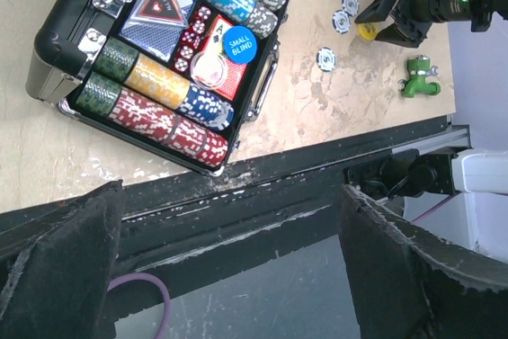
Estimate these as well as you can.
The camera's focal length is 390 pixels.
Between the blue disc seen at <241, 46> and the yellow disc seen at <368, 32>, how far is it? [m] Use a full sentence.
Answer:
Going straight from the yellow disc seen at <368, 32> to the blue disc seen at <241, 46> covers 0.285 m.
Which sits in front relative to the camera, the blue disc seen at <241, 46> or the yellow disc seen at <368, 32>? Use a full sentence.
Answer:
From the camera's viewpoint, the closer of the blue disc seen at <241, 46> and the yellow disc seen at <368, 32> is the blue disc.
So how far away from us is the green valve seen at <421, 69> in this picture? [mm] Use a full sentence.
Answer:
The camera is separated from the green valve seen at <421, 69> by 739 mm.
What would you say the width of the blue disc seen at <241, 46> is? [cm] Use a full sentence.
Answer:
The breadth of the blue disc seen at <241, 46> is about 4.5 cm.
